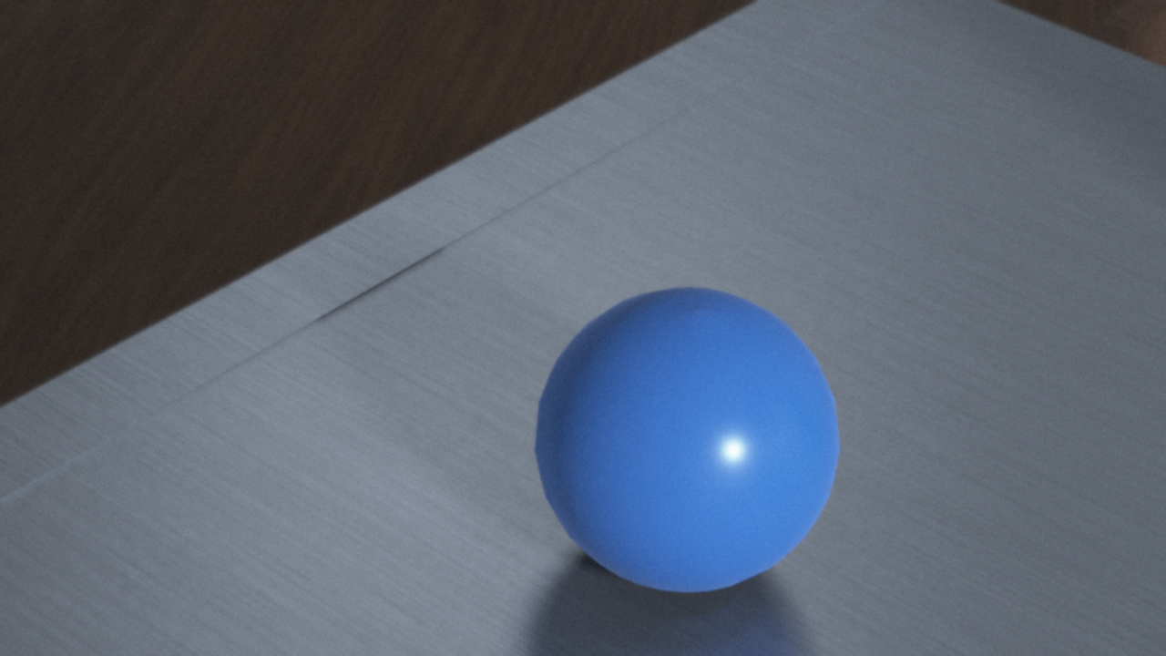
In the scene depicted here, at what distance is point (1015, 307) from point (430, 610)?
0.426ft

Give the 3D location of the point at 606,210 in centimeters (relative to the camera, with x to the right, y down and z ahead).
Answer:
(0.4, -2.1, 42.6)

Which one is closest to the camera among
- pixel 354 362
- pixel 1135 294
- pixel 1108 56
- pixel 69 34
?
pixel 354 362

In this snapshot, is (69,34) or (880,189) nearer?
(880,189)

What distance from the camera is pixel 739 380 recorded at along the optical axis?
12.50 inches

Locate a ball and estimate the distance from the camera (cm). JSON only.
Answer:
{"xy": [687, 439], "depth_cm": 31.5}

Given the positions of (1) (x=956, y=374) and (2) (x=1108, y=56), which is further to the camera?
(2) (x=1108, y=56)

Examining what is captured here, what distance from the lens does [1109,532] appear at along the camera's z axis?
1.184 ft

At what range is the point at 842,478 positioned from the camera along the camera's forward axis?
0.367 metres

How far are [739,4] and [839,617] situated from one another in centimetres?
289.9

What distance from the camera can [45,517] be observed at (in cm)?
34.4

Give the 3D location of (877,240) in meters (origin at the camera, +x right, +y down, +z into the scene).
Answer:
(0.053, -0.016, 0.425)

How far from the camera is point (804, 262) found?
1.367 ft

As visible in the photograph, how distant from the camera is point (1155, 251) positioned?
0.429m

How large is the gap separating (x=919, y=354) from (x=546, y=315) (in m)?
0.062

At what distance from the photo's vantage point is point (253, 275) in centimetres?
39.9

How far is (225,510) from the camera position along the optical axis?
13.73 inches

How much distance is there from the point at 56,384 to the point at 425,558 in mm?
69
